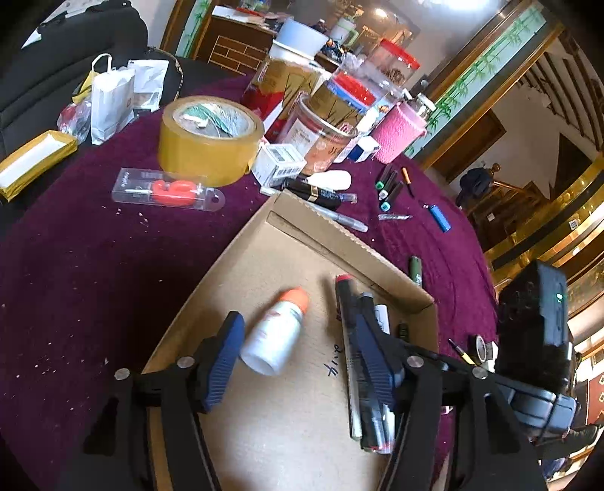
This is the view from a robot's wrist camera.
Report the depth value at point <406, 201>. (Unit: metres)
0.435 metres from the camera.
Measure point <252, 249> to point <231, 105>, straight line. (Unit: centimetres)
About 17.2 centimetres, straight-line.
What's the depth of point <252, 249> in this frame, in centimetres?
Point <252, 249> sits about 19.5 centimetres away.
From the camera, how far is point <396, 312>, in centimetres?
23.6 centimetres or so.
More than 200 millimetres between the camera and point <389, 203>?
yep
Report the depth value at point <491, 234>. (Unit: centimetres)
Estimated at 255.2 centimetres.
